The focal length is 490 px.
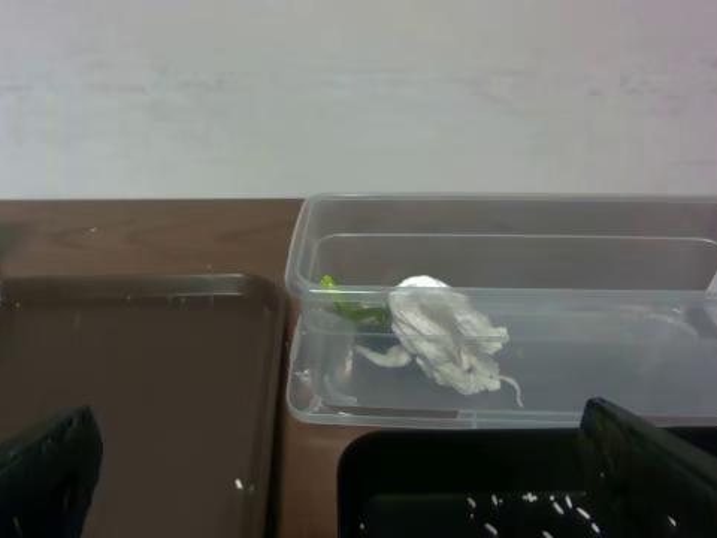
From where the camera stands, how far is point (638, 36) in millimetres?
529

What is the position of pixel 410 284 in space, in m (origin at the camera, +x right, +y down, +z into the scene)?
(0.029, 0.009, 0.276)

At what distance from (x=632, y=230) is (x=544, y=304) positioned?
0.496 ft

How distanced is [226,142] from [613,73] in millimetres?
446

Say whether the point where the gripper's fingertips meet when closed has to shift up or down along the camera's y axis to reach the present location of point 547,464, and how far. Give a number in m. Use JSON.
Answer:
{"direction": "down", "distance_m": 0.071}

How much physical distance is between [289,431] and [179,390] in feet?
0.278

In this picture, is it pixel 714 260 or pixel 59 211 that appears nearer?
pixel 714 260

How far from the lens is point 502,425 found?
0.304 metres

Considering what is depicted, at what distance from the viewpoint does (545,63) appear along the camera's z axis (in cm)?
54.0

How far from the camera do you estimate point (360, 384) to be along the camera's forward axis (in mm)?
301

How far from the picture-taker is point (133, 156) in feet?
1.906

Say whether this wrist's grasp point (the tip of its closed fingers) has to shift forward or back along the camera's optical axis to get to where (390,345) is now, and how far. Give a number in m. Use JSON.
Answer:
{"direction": "forward", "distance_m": 0.186}

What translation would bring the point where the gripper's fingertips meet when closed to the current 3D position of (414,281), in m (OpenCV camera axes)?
(0.038, -0.027, 0.185)

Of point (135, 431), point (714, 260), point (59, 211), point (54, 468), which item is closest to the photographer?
point (54, 468)

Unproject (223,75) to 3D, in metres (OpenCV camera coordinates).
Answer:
(-0.153, -0.219, 0.537)

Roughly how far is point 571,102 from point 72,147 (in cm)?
59.6

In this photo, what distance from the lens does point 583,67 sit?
0.544 m

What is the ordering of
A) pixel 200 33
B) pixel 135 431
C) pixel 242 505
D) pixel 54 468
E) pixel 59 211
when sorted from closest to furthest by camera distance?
pixel 54 468 → pixel 242 505 → pixel 135 431 → pixel 200 33 → pixel 59 211

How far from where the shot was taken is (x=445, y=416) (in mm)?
310

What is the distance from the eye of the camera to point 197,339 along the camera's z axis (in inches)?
14.60

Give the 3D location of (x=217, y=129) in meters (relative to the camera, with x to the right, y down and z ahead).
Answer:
(-0.169, -0.167, 0.567)

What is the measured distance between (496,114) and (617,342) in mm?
358

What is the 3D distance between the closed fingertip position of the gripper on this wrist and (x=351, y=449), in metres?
0.165

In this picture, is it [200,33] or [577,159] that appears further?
[577,159]

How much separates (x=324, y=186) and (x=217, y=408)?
1.168 feet

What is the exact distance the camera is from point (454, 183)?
23.93 inches

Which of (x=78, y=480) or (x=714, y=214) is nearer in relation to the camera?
(x=78, y=480)
